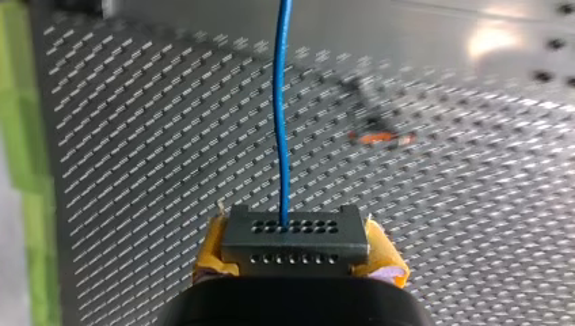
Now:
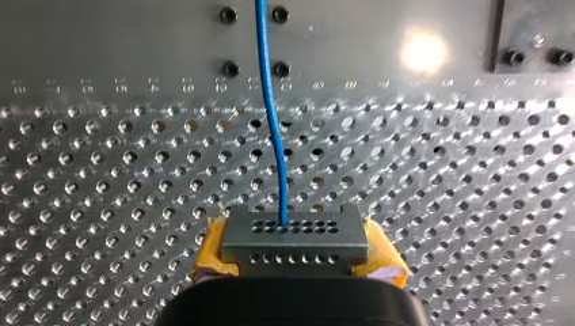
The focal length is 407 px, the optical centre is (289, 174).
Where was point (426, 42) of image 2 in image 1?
out of view
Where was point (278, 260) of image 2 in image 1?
moved
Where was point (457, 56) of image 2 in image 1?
out of view
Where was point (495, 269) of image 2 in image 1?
out of view
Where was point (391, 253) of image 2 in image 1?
on the gripper
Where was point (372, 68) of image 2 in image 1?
out of view
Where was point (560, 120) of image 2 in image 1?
out of view
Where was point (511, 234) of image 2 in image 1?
out of view
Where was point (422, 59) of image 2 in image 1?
out of view
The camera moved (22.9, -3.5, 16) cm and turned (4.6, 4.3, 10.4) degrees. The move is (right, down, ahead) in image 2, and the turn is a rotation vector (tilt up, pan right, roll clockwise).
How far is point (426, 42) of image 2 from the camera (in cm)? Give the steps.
Same point in image 1: out of view, so can't triangulate
Depth ~ 24.7 cm
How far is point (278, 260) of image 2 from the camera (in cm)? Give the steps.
Same point in image 1: it moved, so can't triangulate
Depth ~ 11.5 cm
